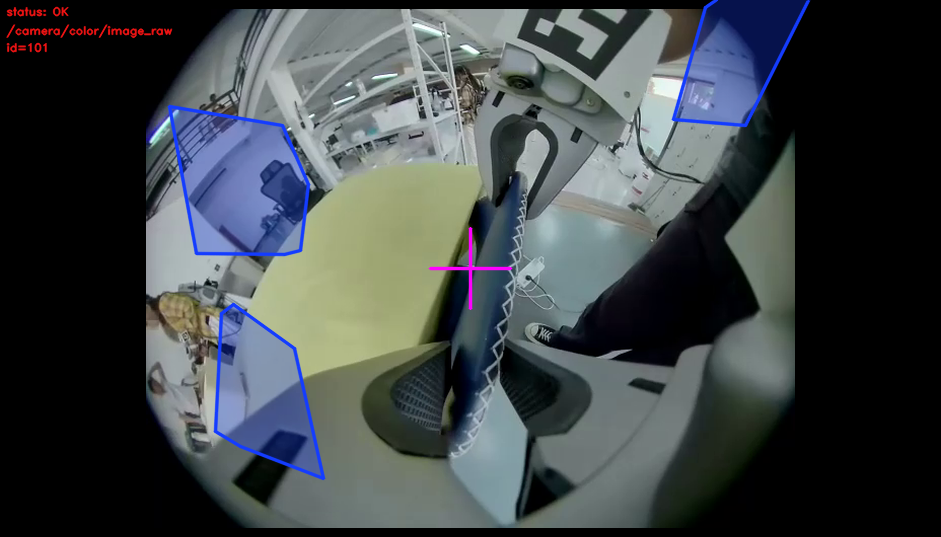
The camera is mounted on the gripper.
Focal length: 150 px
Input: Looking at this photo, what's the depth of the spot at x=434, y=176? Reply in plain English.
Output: Along the camera's viewing axis, the spot at x=434, y=176 is 36.8 cm out.
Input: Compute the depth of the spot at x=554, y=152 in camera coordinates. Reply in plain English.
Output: The image puts the spot at x=554, y=152 at a depth of 10.5 cm.
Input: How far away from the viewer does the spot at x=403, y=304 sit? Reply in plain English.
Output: Along the camera's viewing axis, the spot at x=403, y=304 is 19.1 cm out.
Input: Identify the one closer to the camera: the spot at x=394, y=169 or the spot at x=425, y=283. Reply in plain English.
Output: Looking at the spot at x=394, y=169 and the spot at x=425, y=283, what sits nearer the lens is the spot at x=425, y=283.
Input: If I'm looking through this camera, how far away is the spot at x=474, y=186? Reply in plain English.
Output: The spot at x=474, y=186 appears at a camera distance of 31.9 cm.
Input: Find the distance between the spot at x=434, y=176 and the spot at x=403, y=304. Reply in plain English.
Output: Straight-line distance, the spot at x=434, y=176 to the spot at x=403, y=304: 33.8 cm.
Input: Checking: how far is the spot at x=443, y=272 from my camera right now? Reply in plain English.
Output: The camera sees the spot at x=443, y=272 at a depth of 21.2 cm.
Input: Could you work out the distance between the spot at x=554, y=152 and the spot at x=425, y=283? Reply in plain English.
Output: The direct distance between the spot at x=554, y=152 and the spot at x=425, y=283 works out to 20.7 cm.
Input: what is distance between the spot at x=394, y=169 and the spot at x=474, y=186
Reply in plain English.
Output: The estimated distance from the spot at x=474, y=186 to the spot at x=394, y=169 is 33.4 cm.
